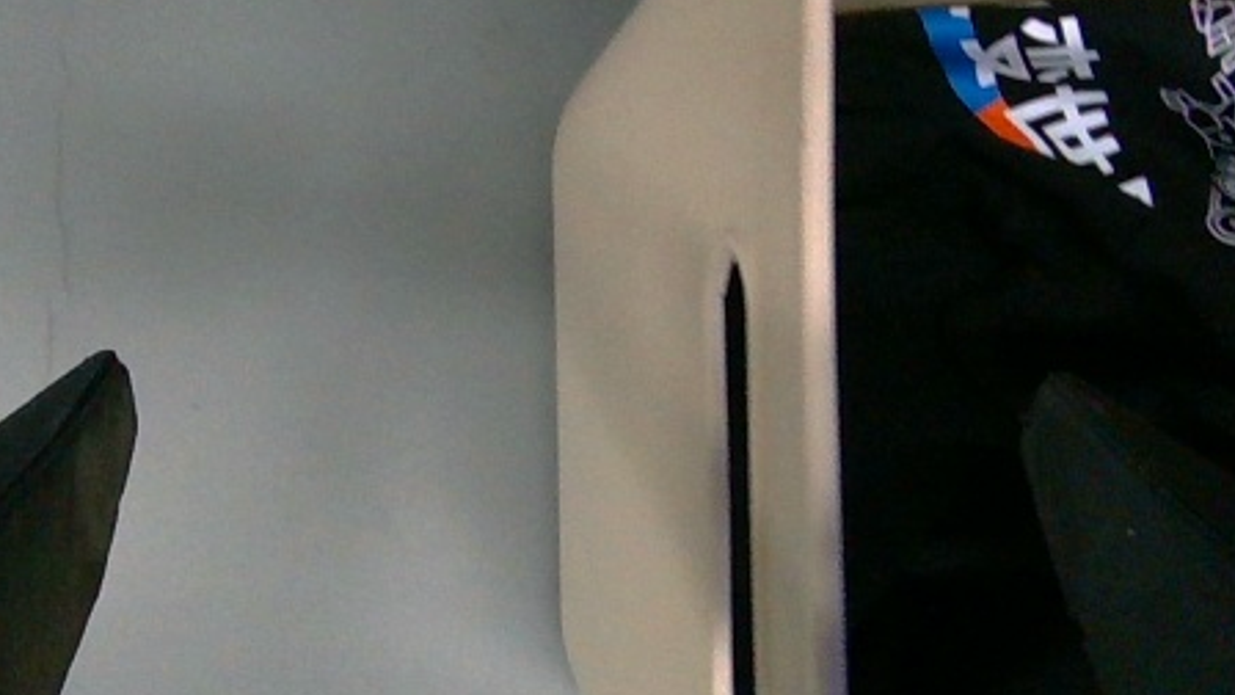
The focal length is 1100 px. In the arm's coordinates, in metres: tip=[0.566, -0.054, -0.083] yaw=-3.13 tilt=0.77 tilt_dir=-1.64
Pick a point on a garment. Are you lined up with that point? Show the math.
Garment: pixel (968, 290)
Spot straight below the gripper: (426, 447)
Offset right in the image ≈ 0.145 m
Offset up in the image ≈ 0.043 m
Image right, in the arm's axes = (cos(yaw), sin(yaw)) = (cos(-3.13), sin(-3.13)) = (-1.000, -0.012)
Image up, in the arm's axes = (-sin(yaw), cos(yaw)) = (0.012, -1.000)
Move = offset right × image right + offset up × image up = 0.145 × (-1.000, -0.012) + 0.043 × (0.012, -1.000) = (-0.144, -0.045) m
Target = tip + move = (0.566, -0.054) + (-0.144, -0.045) = (0.422, -0.099) m
Distance to move = √((-0.144)² + (-0.045)²) = 0.151 m
Lined up (within 0.02 m)? 0.151 ≥ 0.02, so no
